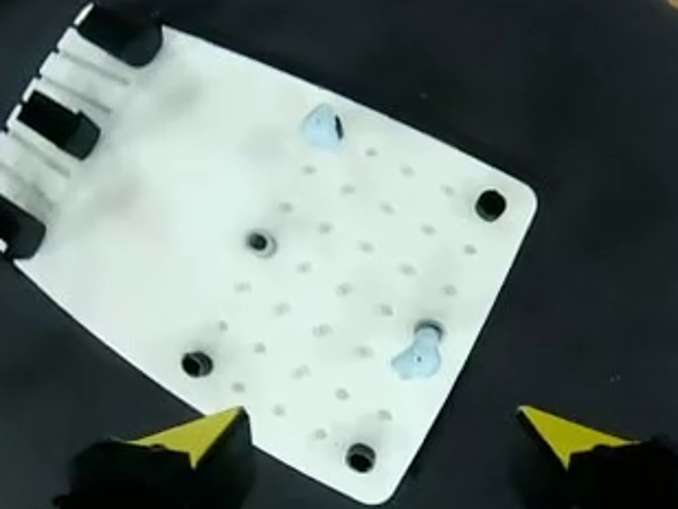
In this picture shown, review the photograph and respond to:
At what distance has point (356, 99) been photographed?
221mm

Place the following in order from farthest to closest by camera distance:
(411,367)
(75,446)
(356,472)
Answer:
1. (75,446)
2. (356,472)
3. (411,367)

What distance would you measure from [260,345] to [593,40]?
0.240m

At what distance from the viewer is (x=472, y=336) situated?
0.188m

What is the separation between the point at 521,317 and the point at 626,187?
88 millimetres

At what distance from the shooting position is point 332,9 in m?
0.232

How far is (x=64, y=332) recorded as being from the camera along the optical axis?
21.3cm

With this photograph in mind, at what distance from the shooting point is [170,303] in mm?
202

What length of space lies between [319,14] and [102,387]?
227 millimetres

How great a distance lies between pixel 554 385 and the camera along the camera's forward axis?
0.613ft

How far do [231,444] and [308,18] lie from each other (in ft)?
0.722

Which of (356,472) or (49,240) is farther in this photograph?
(49,240)

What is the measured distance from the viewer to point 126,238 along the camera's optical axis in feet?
0.689

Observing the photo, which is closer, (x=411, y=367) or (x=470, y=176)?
(x=411, y=367)

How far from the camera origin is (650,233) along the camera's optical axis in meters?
0.193

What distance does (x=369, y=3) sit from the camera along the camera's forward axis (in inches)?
9.10

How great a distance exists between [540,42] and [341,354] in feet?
0.632

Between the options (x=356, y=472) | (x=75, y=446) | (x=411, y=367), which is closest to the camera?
(x=411, y=367)

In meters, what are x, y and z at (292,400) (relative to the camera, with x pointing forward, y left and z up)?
(0.190, 0.020, -0.062)

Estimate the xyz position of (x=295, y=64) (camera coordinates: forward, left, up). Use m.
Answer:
(0.228, 0.025, 0.098)

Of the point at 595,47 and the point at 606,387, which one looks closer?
the point at 606,387

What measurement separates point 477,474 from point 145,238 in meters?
0.187

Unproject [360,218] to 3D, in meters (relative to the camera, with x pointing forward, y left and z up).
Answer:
(0.201, -0.009, 0.016)
